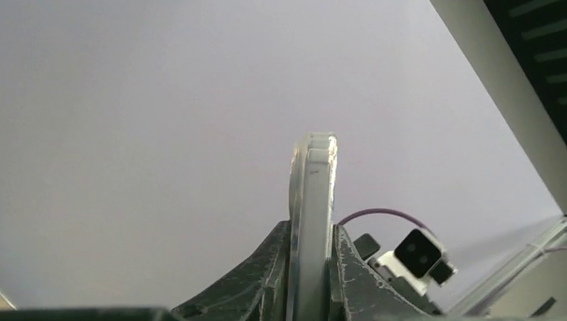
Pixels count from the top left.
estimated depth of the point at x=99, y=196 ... 0.77 metres
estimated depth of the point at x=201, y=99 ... 0.77 metres
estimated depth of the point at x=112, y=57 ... 0.76 metres
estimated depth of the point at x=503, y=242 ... 0.82 metres
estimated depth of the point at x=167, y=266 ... 0.79 metres
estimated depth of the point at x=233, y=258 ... 0.79 metres
